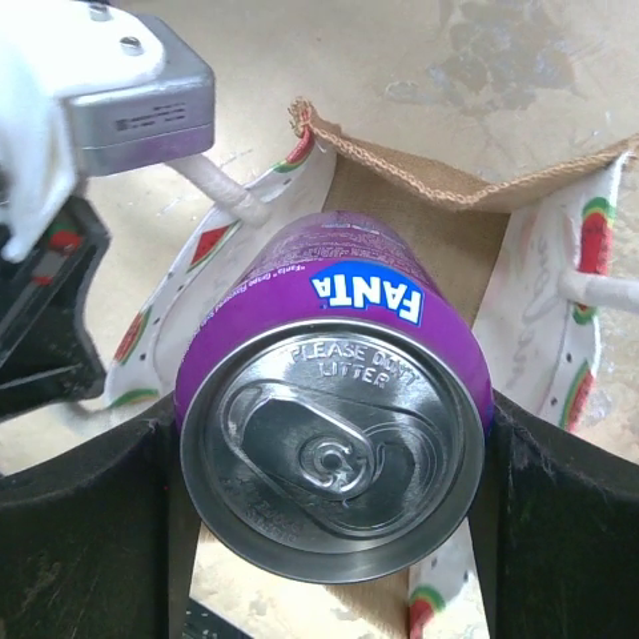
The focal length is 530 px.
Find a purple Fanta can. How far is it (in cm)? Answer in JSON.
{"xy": [334, 393], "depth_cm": 9.6}
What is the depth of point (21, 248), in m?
0.145
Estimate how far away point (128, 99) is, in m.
0.131
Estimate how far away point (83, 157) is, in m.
0.133
